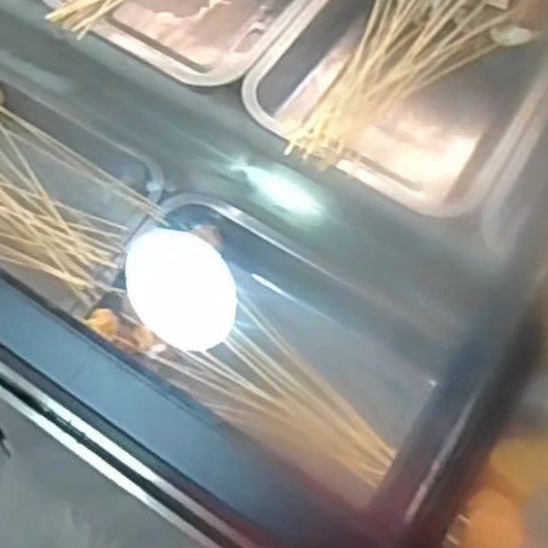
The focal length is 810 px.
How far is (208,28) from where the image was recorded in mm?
744

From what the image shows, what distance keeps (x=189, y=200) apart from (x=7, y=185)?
6.28 inches

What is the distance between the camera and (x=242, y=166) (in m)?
0.823

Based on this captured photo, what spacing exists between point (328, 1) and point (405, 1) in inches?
2.76

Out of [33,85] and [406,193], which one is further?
[33,85]

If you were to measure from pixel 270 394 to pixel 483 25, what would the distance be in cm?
36.7

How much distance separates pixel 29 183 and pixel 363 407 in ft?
1.152

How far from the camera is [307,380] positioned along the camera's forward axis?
0.708 meters

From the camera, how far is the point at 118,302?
0.671 metres

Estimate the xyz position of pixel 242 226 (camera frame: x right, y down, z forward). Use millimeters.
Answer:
(-29, -44, 734)

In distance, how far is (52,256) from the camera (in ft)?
2.181

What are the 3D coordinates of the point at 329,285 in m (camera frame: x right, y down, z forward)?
(0.051, 0.009, 0.753)

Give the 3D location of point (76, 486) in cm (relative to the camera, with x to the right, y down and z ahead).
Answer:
(-30.6, 32.3, 132.0)

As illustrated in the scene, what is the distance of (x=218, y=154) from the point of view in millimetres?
828

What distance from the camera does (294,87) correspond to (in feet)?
2.262

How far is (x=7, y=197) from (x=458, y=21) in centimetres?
42.6

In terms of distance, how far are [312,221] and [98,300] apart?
25.3 cm

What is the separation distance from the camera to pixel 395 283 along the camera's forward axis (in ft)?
2.603

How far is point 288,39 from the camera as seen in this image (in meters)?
0.671

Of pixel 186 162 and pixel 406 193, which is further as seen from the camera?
pixel 186 162
